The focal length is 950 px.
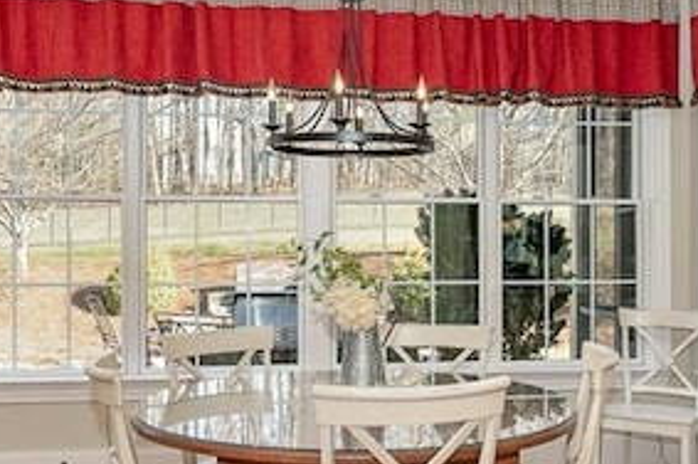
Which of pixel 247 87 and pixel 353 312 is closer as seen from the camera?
pixel 353 312

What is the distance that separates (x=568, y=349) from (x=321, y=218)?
1522mm

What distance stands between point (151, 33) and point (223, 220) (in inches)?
39.0

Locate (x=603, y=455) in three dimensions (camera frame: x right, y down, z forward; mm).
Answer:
(1363, 1195, 5040)

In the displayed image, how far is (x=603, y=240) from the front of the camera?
5.19 meters

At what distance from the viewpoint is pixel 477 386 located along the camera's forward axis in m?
2.35

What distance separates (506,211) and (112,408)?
298cm

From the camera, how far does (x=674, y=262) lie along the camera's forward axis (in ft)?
16.7

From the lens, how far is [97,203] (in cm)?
485

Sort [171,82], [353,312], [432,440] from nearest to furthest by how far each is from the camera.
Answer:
1. [432,440]
2. [353,312]
3. [171,82]

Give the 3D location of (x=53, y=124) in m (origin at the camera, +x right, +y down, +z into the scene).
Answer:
(-1.47, -0.53, 4.84)

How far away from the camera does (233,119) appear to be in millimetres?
4945

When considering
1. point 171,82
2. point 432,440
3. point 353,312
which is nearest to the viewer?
point 432,440

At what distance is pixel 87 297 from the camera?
4.84 metres

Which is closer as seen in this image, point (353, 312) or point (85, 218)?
point (353, 312)

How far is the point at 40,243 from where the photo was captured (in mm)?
4826

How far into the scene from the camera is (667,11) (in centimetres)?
503

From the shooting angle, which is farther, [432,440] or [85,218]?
[85,218]

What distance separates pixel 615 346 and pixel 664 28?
1731 millimetres

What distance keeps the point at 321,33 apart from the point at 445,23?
633 mm

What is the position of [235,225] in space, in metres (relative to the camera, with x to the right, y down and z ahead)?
(-0.58, -0.03, 4.94)

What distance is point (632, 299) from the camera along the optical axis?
5.19 m

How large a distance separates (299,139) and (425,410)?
1.04 metres
